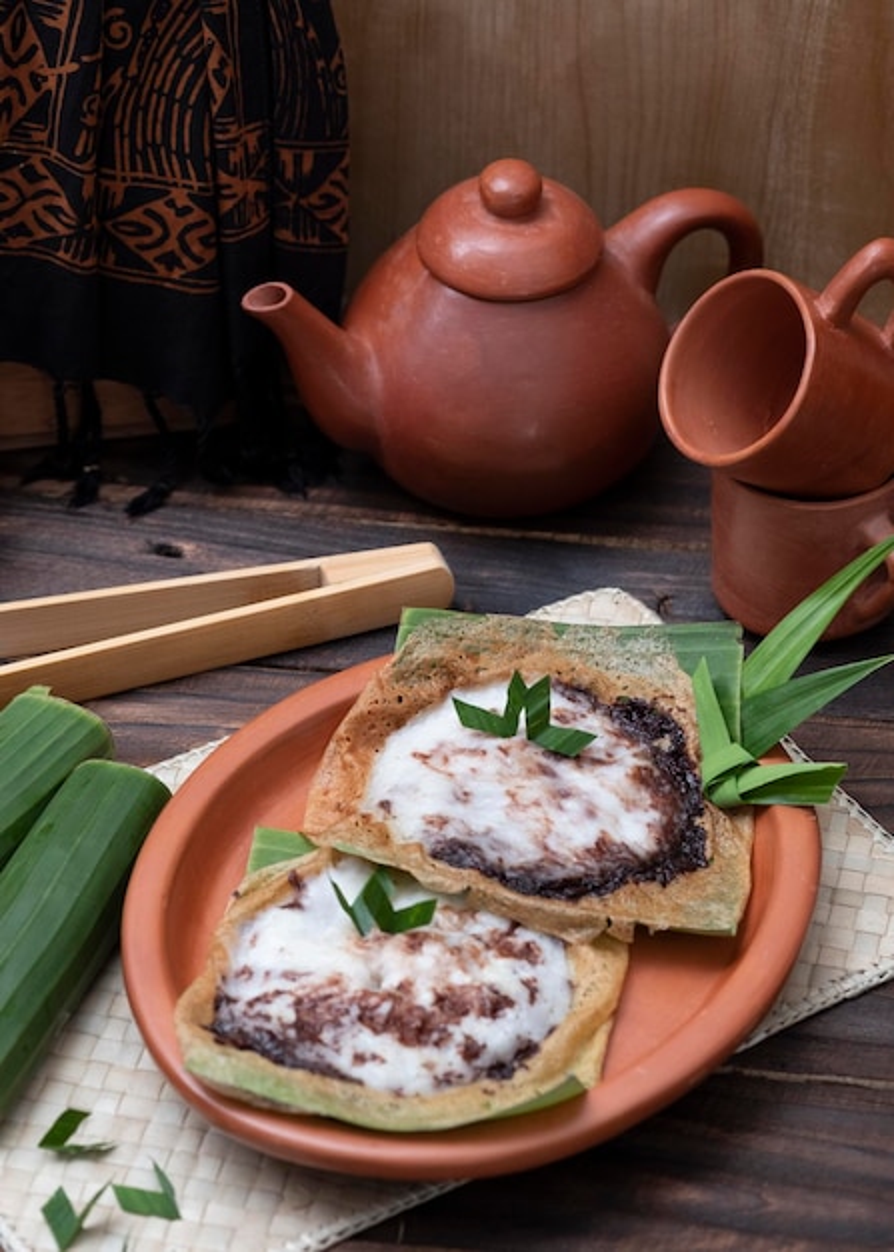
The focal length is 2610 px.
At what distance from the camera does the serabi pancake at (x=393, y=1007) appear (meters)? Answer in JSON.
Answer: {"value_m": 0.839}
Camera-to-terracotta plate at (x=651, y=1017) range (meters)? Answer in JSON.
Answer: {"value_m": 0.879}
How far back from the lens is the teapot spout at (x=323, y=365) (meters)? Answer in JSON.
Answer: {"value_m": 1.100}
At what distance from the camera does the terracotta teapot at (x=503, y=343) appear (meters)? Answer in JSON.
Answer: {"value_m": 1.079}
